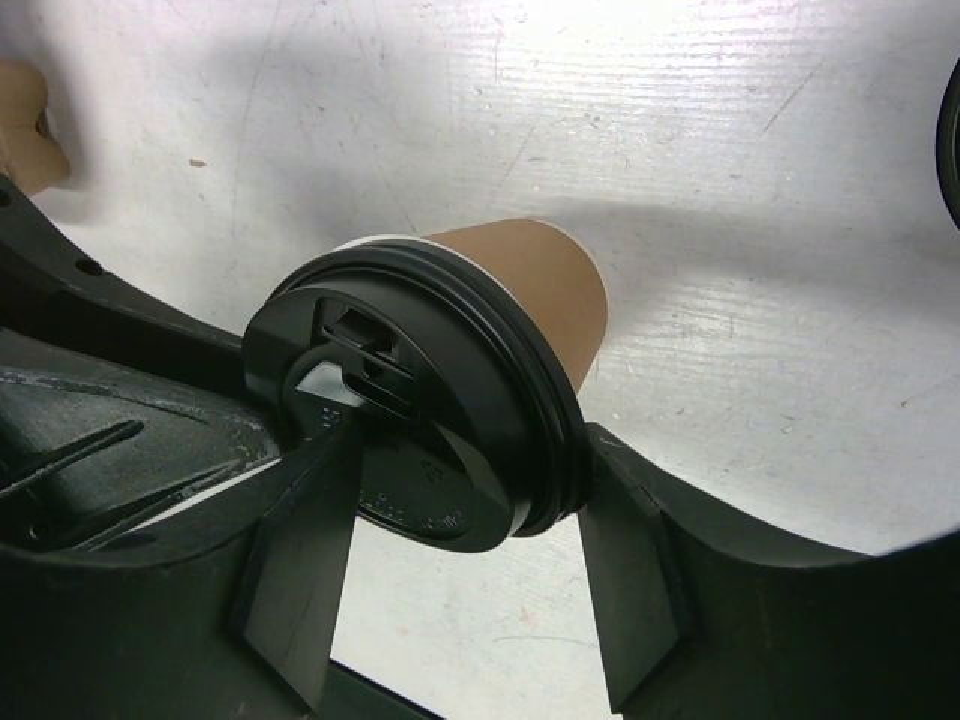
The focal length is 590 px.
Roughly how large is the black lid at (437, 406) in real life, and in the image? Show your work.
Actual size ≈ 8.1 cm
Edges: (310, 262), (546, 529)
Size in the image = √((546 - 310)² + (529 - 262)²) = 356 px
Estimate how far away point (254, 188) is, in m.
0.286
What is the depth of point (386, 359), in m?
0.124
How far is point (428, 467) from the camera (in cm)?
13.2
